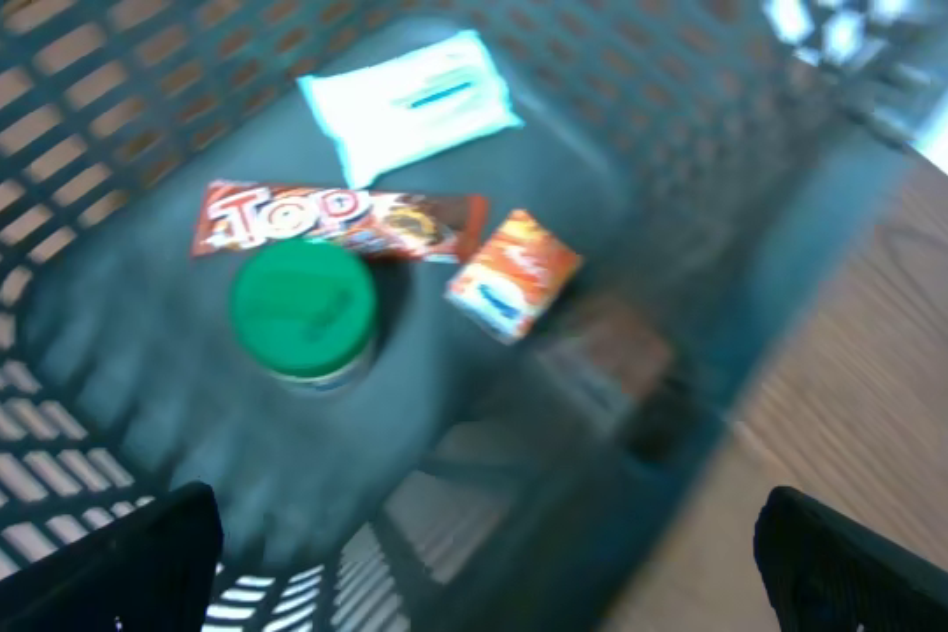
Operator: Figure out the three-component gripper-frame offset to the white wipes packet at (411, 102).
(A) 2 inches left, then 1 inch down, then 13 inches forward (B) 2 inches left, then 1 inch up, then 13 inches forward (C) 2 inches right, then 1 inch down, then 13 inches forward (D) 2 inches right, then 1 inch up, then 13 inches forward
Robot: B
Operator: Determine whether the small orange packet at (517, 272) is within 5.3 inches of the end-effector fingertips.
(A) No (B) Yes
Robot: A
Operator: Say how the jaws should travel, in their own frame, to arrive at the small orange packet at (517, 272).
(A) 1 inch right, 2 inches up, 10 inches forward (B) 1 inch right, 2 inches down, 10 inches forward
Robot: B
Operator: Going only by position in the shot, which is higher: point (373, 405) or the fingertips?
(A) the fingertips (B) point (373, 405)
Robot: B
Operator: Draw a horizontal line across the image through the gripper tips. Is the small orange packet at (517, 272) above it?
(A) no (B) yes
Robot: B
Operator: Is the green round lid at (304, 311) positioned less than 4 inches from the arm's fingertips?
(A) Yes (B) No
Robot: B
